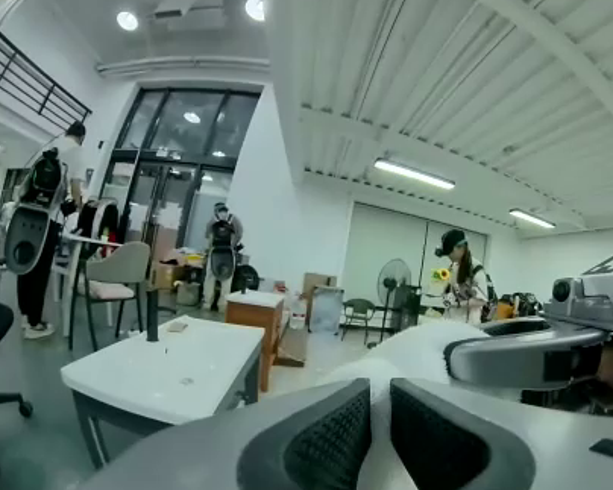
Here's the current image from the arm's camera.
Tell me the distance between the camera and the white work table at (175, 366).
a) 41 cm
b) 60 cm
b
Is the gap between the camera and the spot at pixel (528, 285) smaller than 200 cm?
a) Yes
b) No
b
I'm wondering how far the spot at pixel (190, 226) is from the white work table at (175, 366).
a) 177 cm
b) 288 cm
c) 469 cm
c
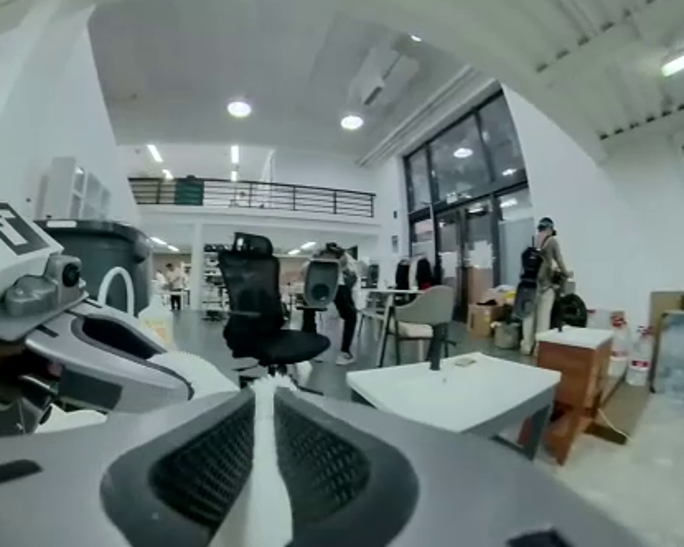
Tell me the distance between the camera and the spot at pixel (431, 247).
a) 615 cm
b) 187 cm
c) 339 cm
a
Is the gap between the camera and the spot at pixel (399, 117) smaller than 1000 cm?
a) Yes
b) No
a
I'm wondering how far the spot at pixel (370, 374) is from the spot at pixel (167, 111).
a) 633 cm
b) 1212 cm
a
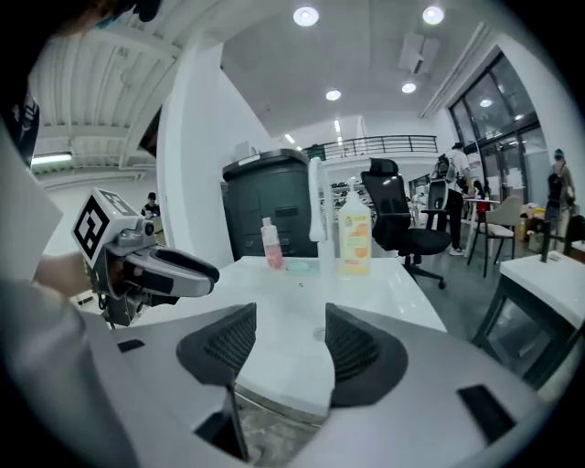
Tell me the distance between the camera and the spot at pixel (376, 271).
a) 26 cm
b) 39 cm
b
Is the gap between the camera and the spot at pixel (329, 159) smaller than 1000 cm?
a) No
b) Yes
b
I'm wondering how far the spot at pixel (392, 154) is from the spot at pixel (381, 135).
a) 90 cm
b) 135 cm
a
